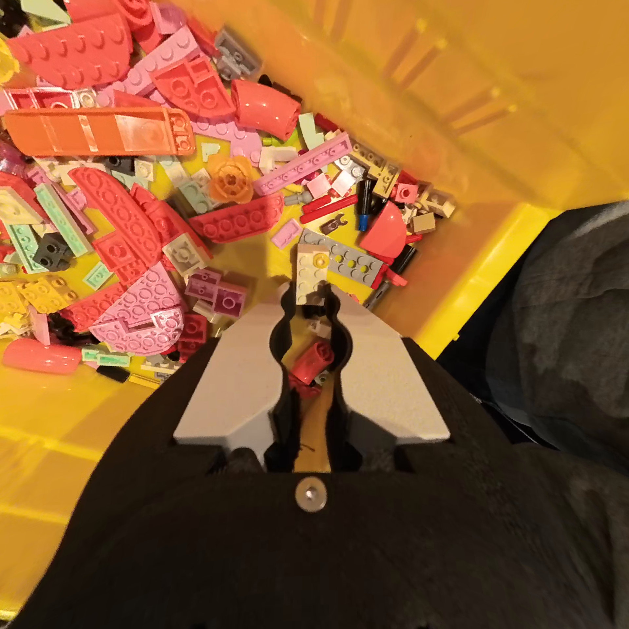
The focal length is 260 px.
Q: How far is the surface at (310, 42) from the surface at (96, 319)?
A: Approximately 16.3 cm.
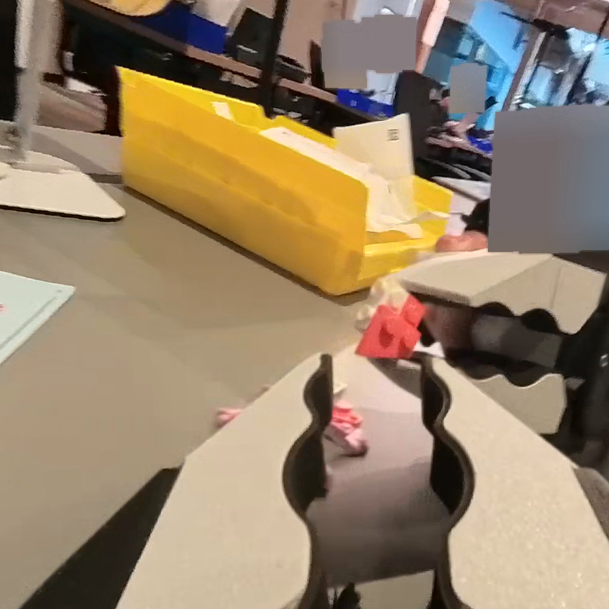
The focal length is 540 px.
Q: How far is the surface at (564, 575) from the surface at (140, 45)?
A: Approximately 272.2 cm.
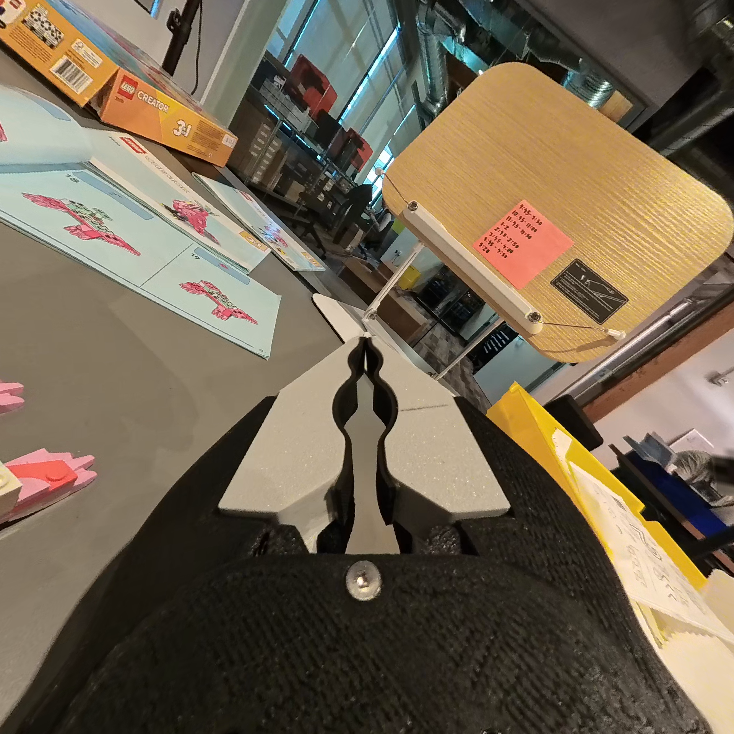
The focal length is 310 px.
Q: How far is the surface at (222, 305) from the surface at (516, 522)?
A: Approximately 25.9 cm.
